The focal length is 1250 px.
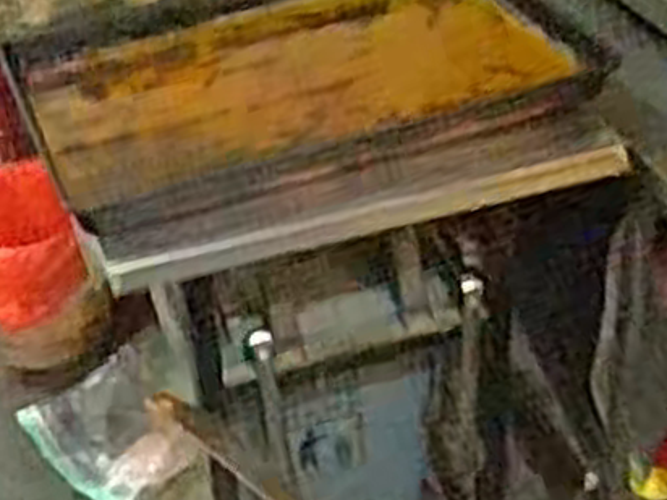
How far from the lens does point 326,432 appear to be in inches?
64.07

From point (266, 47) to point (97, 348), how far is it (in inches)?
31.34

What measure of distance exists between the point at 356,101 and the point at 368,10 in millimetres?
164

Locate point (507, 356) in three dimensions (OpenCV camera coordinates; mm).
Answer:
(222, 136, 1620)

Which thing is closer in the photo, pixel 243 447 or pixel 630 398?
pixel 243 447

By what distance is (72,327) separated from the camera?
2084mm

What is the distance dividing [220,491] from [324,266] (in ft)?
1.023

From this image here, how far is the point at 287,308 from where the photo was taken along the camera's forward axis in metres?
1.416

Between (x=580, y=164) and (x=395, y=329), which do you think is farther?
(x=395, y=329)

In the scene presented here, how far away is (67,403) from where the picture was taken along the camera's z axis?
2.068 metres

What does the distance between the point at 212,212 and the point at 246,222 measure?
0.035 meters

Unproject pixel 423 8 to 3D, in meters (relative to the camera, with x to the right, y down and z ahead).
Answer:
(0.107, -0.287, 1.478)

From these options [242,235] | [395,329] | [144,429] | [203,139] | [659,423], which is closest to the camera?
[242,235]

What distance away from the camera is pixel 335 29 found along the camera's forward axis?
148.0cm

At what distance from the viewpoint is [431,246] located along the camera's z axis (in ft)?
4.778

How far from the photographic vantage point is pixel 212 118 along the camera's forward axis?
1.382 m

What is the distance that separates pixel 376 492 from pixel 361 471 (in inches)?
1.71

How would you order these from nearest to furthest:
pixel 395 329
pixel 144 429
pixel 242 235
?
pixel 242 235, pixel 395 329, pixel 144 429

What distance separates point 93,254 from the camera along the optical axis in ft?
3.864

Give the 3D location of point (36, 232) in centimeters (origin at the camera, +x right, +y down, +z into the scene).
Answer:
(-50.4, -3.0, 208.9)

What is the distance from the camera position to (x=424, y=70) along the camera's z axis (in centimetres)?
141.1

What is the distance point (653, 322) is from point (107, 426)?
2.979ft

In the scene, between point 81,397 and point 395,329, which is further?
point 81,397
